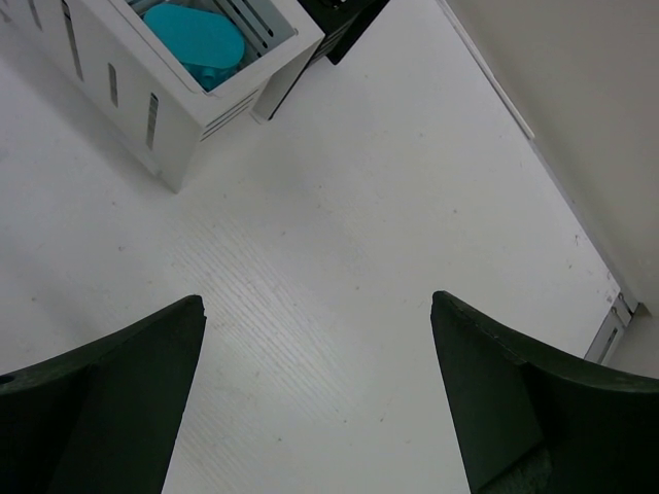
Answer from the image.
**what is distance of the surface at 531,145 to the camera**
About 538 millimeters from the camera.

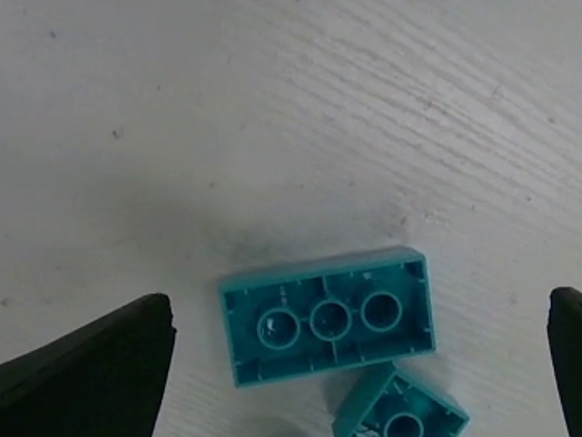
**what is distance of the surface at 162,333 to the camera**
About 147 millimeters from the camera.

